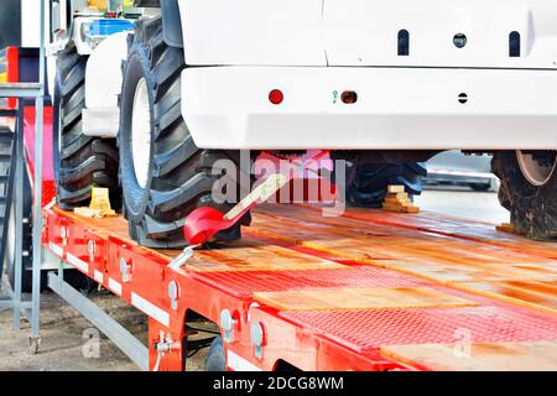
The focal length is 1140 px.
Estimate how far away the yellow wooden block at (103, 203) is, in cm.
702.0
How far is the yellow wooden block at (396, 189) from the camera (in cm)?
783.6
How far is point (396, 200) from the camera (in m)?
7.719
